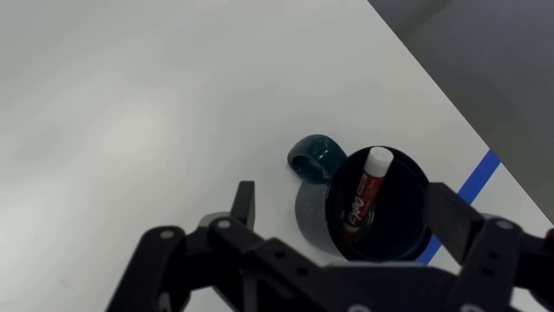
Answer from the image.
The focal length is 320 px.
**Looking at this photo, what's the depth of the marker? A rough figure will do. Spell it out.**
Two hundred sixty-six millimetres.

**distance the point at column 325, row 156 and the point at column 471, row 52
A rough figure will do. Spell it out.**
One thousand seventy-six millimetres.

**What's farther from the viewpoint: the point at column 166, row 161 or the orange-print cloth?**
Not in this picture.

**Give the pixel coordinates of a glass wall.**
Not visible.

